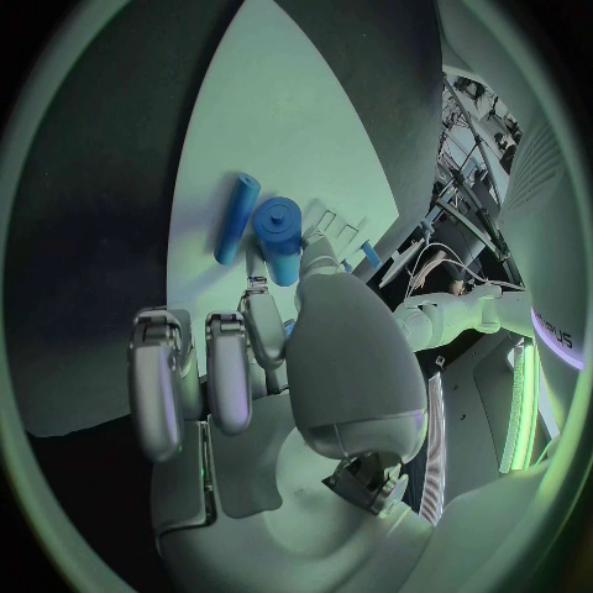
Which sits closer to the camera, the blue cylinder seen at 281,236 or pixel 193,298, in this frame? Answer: the blue cylinder seen at 281,236
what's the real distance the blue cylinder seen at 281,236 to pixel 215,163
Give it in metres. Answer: ~0.055 m
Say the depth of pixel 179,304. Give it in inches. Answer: ~5.1 in
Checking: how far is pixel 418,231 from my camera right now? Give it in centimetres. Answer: ~118.5 cm
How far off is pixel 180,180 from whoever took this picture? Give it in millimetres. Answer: ~67 mm
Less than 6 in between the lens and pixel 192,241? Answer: yes
